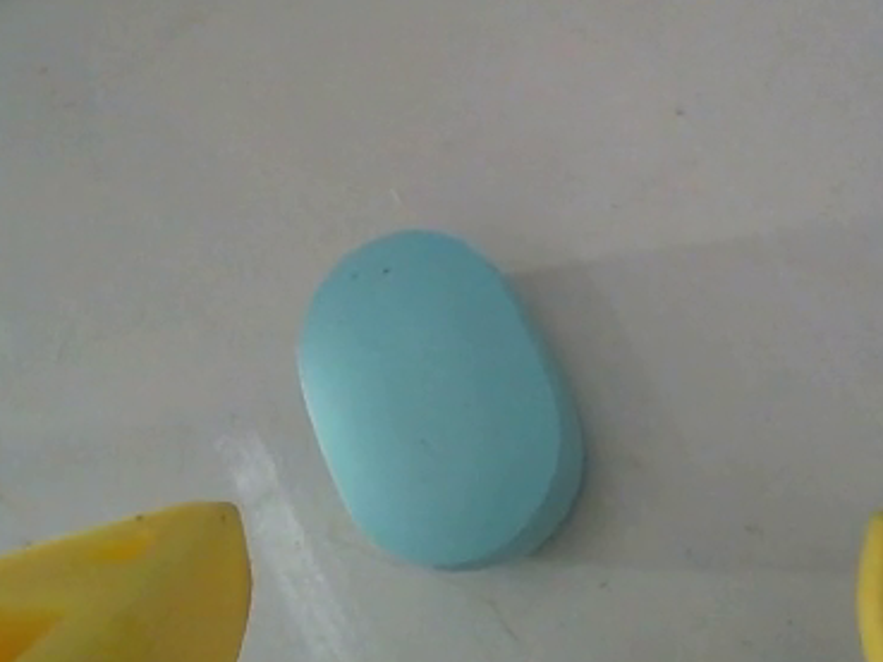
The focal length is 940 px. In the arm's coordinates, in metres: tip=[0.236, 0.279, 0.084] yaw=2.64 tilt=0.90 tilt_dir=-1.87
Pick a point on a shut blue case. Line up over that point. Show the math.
Shut blue case: at (436, 395)
Where the gripper would land: (656, 580)
Gap right in the image ~ -0.032 m
Gap up in the image ~ 0.027 m
Image right, in the arm's axes = (cos(yaw), sin(yaw)) = (cos(2.64), sin(2.64)) = (-0.877, 0.481)
Image up, in the arm's axes = (-sin(yaw), cos(yaw)) = (-0.481, -0.877)
Move = gap right * image right + gap up * image up = -0.032 * (-0.877, 0.481) + 0.027 * (-0.481, -0.877) = (0.015, -0.039) m
New position = tip + move = (0.236, 0.279) + (0.015, -0.039) = (0.251, 0.240) m
Distance to move = sqrt(0.015**2 + (-0.039)**2) = 0.042 m
Lined up before moving (within 0.02 m)? 0.042 >= 0.02, so no
